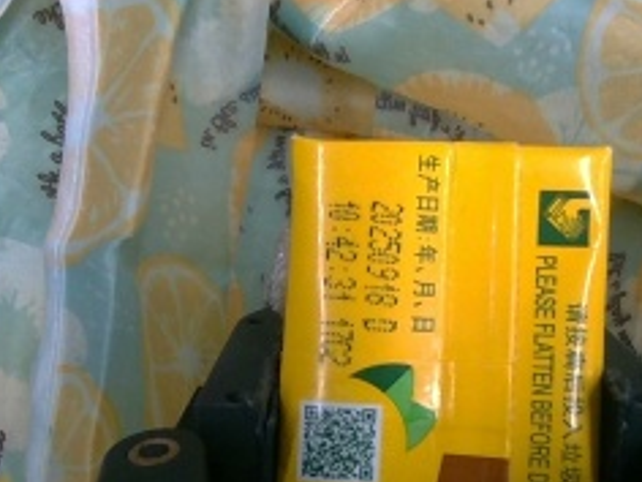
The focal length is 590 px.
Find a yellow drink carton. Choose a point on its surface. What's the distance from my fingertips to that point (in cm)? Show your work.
Where the fingertips would meet: pixel (412, 352), depth ≈ 11.4 cm
Yellow drink carton: pixel (439, 382), depth ≈ 7.6 cm
Forward = object depth − fingertip depth = 7.6 − 11.4 = -3.8 cm
Right of the fingertips ≈ 0.0 cm
Down from the fingertips ≈ 0.1 cm
Straight-line distance = √(forward² + right² + down²) = √((-3.8)² + 0.0² + 0.1²) = 3.8 cm
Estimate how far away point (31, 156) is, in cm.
12.9
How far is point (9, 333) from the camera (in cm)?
12.4
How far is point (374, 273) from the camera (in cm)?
7.6
